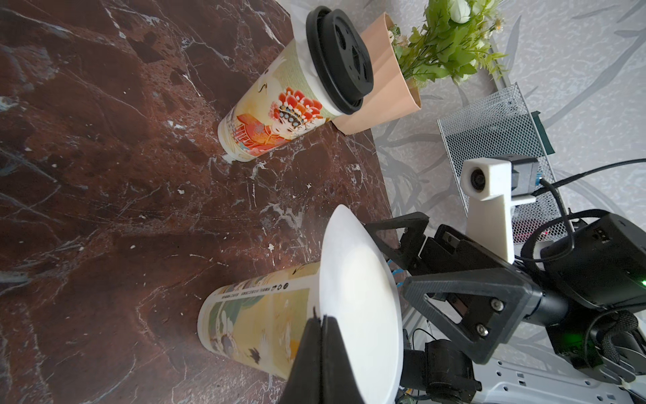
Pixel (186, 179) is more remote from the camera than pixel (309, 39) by 6cm.
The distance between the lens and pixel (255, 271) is 28cm.
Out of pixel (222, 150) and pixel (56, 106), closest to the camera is pixel (56, 106).
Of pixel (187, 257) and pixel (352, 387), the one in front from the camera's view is pixel (352, 387).
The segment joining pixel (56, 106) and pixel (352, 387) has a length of 28cm.
